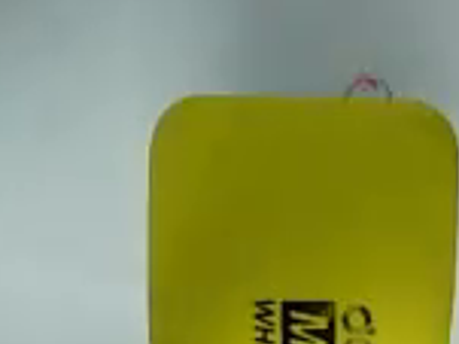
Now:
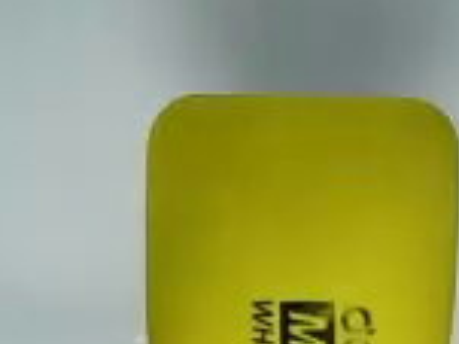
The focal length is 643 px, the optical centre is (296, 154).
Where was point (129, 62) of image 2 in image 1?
hidden
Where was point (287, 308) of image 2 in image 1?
moved
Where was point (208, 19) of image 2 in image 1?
hidden
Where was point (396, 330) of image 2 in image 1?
moved
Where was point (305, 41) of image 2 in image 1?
hidden
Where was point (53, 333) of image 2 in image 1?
out of view
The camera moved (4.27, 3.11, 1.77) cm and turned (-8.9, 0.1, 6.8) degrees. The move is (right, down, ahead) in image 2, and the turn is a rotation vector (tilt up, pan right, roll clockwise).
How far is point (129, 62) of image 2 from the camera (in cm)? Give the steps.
Same point in image 1: hidden, so can't triangulate
Depth by eye ≈ 23.3 cm
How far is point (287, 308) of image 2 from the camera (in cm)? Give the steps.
Same point in image 1: it moved, so can't triangulate
Depth by eye ≈ 8.7 cm
